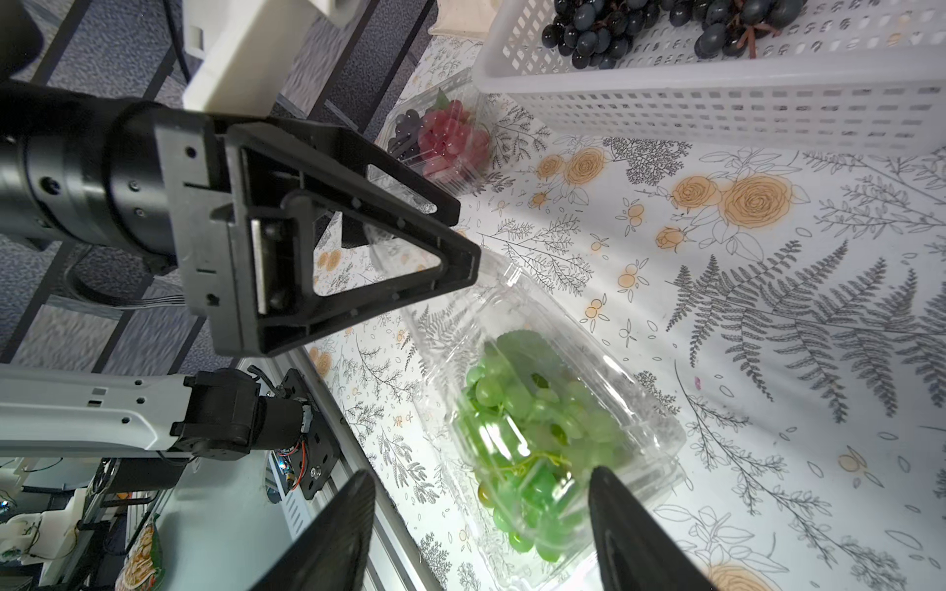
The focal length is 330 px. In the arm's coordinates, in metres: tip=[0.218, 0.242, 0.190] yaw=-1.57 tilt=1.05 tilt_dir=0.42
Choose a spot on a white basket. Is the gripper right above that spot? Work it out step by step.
White basket: pixel (842, 87)
Spot straight below the gripper: (628, 480)
Offset right in the picture ≈ 0.139 m
Offset up in the picture ≈ 0.148 m
Picture right, in the arm's axes = (cos(yaw), sin(yaw)) = (cos(-1.57), sin(-1.57)) = (0.001, -1.000)
Picture up, in the arm's axes = (-sin(yaw), cos(yaw)) = (1.000, 0.001)
Move = offset right · picture right + offset up · picture up = 0.139 · (0.001, -1.000) + 0.148 · (1.000, 0.001) = (0.148, -0.139) m
Goal = tip + move = (0.218, 0.242) + (0.148, -0.139) = (0.366, 0.103) m
Distance to move = √(0.148² + (-0.139)²) = 0.203 m
Lined up (within 0.02 m)? 0.203 ≥ 0.02, so no
